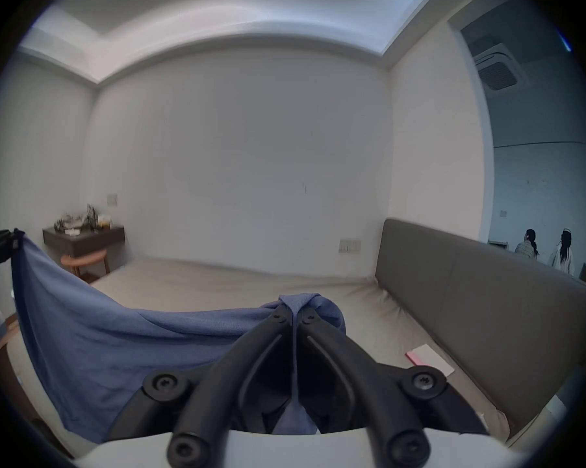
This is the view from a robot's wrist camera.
**point [429, 281] further than 0.4 m from cam
Answer in JSON.**
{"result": true}

**Say the depth of point [279, 114]. (Unit: meters) Answer in JSON.**
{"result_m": 1.165}

**need distance point [288, 143] to point [329, 116]
(Unit: meters) Answer in JSON.**
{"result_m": 0.383}

